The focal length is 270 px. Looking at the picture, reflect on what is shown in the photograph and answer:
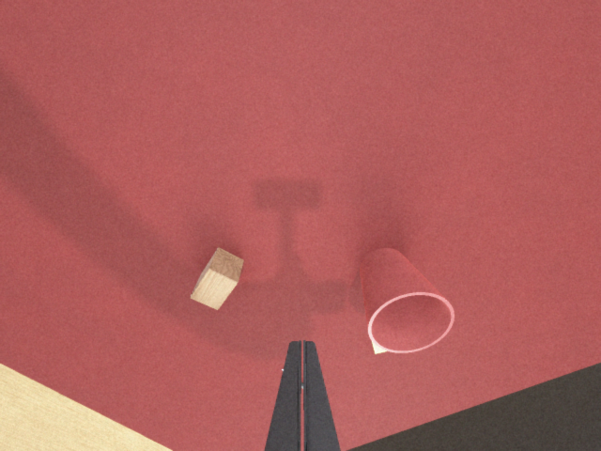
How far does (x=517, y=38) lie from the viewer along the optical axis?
220 mm

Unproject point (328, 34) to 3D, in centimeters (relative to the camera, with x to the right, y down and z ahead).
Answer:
(2.2, -15.3, 21.5)

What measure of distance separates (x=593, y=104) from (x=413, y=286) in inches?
9.27

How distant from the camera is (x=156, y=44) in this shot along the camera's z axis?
0.214 metres

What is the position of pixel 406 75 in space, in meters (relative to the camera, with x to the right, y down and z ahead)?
(0.091, -0.129, 0.230)

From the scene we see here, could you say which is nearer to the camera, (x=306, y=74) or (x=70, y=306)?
(x=306, y=74)

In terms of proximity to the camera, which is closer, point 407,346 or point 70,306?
point 407,346

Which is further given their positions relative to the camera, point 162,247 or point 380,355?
point 380,355

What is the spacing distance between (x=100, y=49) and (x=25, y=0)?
0.176 feet

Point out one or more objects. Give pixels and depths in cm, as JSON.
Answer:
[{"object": "block", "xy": [218, 279], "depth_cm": 27.6}, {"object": "cup", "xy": [405, 314], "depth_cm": 29.6}]

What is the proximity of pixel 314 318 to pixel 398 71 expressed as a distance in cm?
29.9

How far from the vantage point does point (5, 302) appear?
33.5 centimetres

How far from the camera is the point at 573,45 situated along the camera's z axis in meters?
0.223

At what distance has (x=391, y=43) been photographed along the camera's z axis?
21.9 cm

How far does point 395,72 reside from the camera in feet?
0.751

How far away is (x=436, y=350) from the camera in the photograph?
40.4 centimetres

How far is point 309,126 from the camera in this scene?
0.247 meters

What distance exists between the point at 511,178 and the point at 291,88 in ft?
0.791
